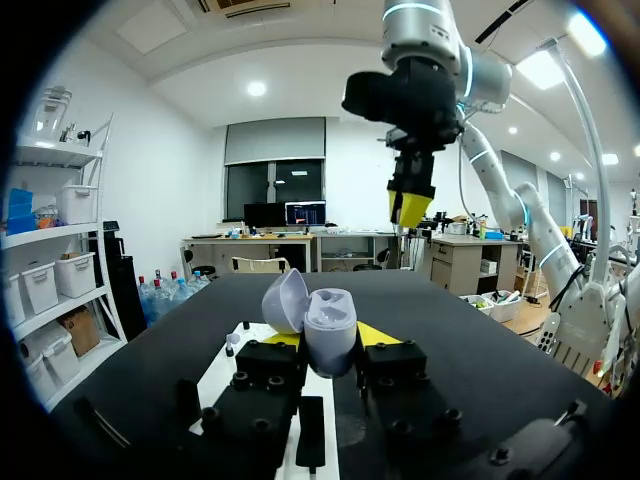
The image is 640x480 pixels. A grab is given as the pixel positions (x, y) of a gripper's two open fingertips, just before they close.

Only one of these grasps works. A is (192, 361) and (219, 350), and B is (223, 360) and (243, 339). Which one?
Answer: B

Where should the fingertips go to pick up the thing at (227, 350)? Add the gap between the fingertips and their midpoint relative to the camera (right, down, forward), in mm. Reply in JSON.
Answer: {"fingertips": [[220, 355], [247, 344]], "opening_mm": 45, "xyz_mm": [-131, 146, 243]}

